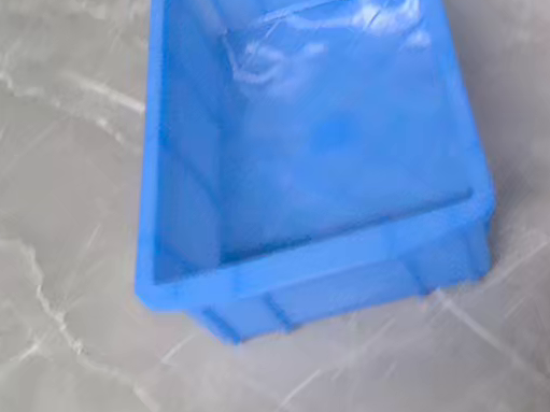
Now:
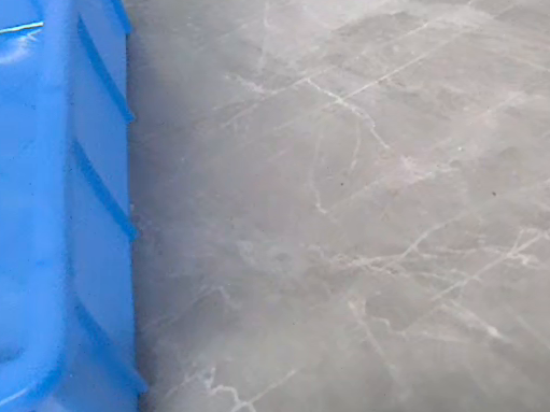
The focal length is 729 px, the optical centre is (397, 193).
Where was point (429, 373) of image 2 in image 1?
out of view
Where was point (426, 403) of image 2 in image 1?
out of view
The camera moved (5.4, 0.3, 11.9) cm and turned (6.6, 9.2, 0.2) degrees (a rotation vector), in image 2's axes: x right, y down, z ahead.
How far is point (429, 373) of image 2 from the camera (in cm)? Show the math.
In image 1: out of view, so can't triangulate
Depth ≈ 19.0 cm
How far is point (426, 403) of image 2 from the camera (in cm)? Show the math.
In image 1: out of view, so can't triangulate
Depth ≈ 18.5 cm
